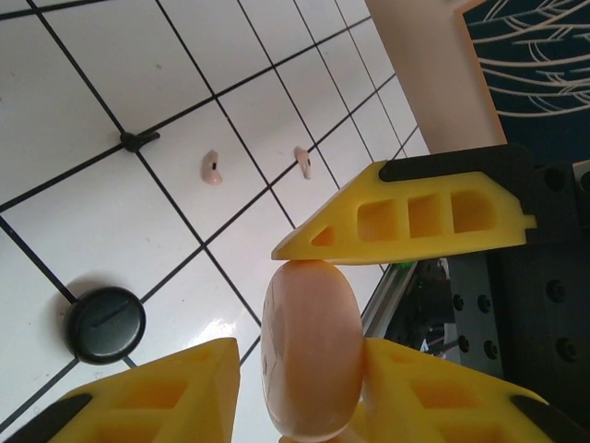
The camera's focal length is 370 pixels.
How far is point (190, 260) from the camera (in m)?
0.30
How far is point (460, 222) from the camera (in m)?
0.10
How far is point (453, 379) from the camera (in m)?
0.07
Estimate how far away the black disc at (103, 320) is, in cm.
23.7
